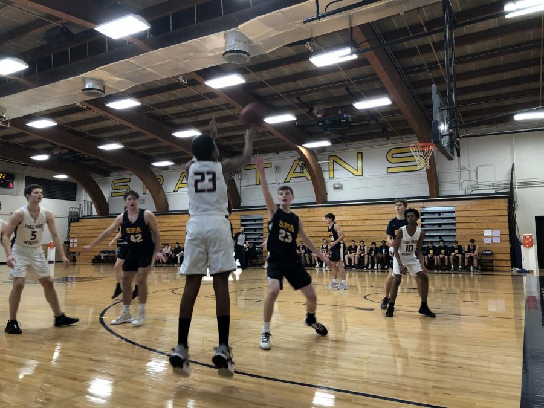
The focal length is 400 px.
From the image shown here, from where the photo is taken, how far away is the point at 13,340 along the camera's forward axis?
176 inches

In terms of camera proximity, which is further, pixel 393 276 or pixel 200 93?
pixel 200 93

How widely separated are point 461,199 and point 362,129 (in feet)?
16.0

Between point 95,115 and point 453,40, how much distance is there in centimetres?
1354

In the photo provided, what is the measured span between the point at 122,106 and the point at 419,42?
972cm

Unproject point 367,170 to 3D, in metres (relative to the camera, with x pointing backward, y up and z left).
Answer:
(-18.30, 1.51, -4.32)

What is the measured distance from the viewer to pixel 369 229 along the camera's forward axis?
17.4 metres

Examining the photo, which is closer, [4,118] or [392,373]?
[392,373]

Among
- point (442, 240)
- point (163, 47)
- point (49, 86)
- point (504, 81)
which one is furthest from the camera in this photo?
point (442, 240)

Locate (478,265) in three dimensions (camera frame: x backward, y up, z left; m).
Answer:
(-15.06, -2.31, -7.72)

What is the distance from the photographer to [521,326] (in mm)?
5191

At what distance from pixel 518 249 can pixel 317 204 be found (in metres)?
8.13

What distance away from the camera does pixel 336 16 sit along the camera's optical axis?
7309mm

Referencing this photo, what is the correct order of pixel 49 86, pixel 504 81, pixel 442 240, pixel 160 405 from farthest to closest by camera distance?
pixel 442 240
pixel 504 81
pixel 49 86
pixel 160 405

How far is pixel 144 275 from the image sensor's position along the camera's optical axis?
17.5 ft

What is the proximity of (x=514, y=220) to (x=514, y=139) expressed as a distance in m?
3.19

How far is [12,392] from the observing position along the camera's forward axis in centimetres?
284

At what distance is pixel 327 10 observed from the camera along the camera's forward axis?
23.7 feet

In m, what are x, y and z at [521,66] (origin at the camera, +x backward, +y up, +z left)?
(-11.87, 4.06, -7.36)

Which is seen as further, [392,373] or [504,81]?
[504,81]

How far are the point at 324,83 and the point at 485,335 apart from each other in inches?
396

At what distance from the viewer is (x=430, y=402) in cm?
259

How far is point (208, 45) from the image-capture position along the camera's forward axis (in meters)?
8.57
